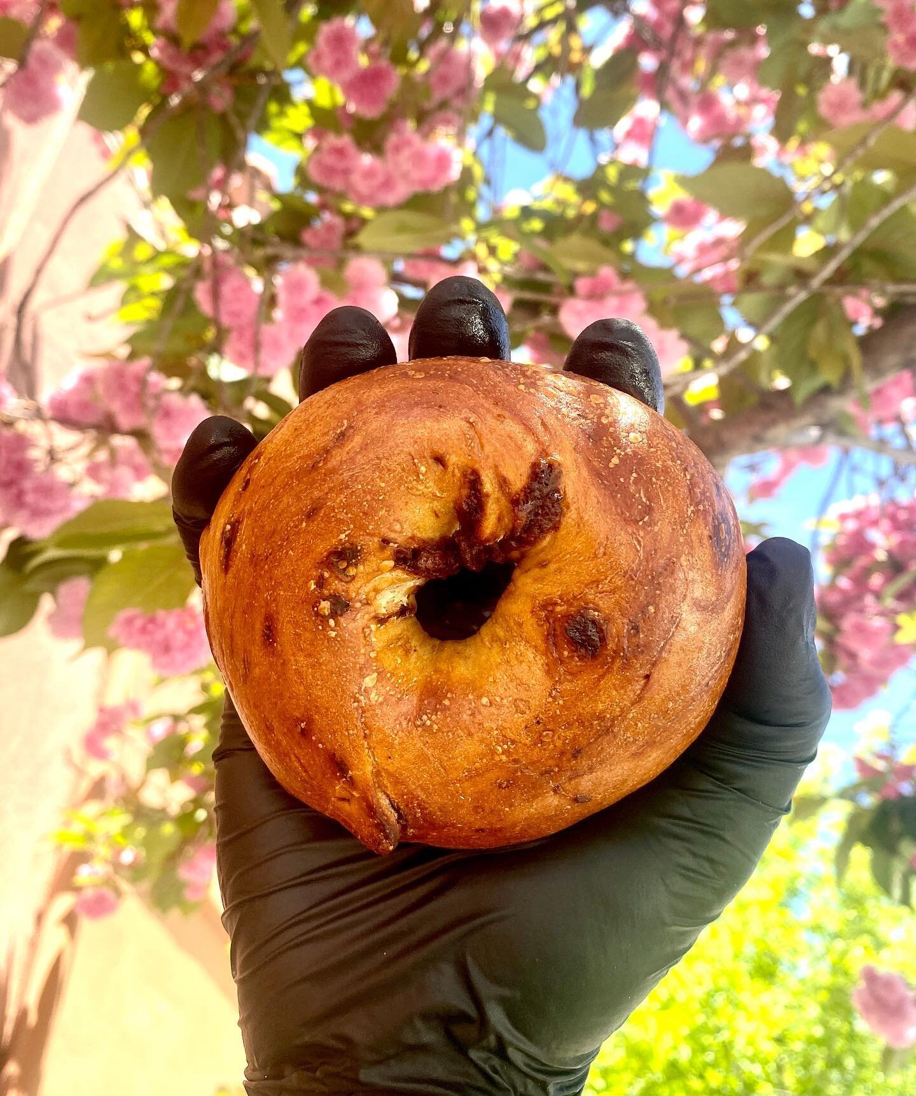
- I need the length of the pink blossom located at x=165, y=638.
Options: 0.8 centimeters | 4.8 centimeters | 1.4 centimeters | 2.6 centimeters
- 4.8 centimeters
